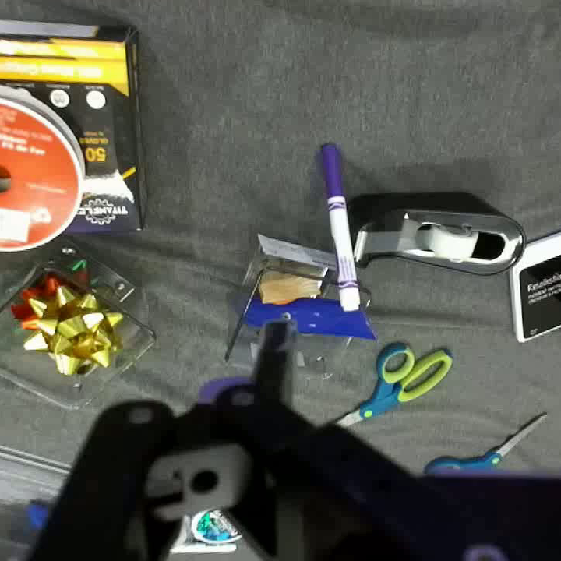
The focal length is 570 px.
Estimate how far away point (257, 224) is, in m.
0.519
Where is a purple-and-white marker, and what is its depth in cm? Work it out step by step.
Location: (328, 150)
Endpoints: (328, 143), (351, 310)
Apparent size = √((351 - 328)² + (310 - 143)²) = 169 px
Physical size ≈ 14.4 cm
Distance from the camera = focal length × physical size / apparent size = 570 × 14.4 / 169 = 48.6 cm
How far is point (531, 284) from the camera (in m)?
0.614
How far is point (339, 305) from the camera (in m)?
0.502
